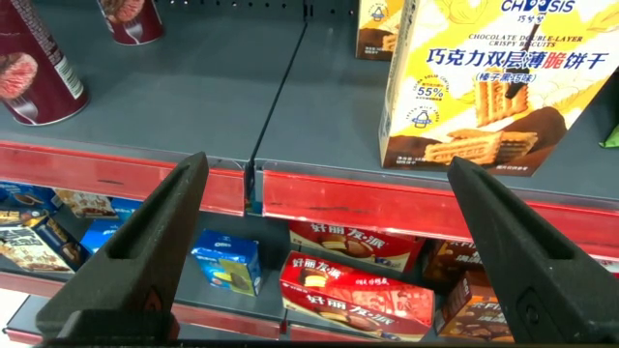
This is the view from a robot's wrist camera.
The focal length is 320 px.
From the lens, the chip can at (34, 67) is about 268 millimetres away.
The physical length of the red packet at (359, 289) comes to roughly 243 millimetres.
Of the pair the yellow wafer box at (485, 82) and the red packet at (359, 289), the one farther out is the red packet.
